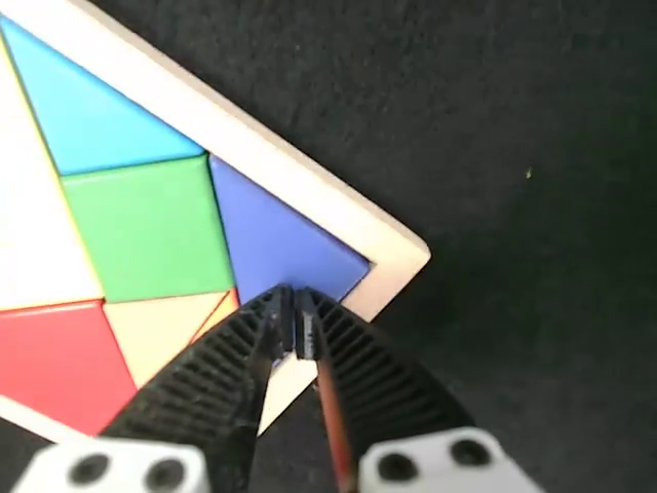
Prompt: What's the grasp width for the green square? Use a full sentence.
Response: The span of the green square from edge to edge is 3.5 cm.

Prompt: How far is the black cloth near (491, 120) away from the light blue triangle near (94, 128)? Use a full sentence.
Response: The distance separating the black cloth near (491, 120) and the light blue triangle near (94, 128) is roughly 9.1 cm.

